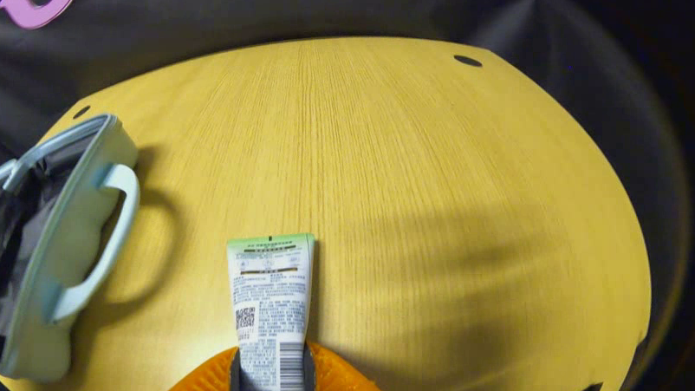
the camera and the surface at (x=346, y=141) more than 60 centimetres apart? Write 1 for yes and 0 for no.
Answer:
0
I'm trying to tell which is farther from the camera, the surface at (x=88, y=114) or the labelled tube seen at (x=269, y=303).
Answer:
the surface at (x=88, y=114)
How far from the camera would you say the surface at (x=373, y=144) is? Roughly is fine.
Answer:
approximately 28 centimetres
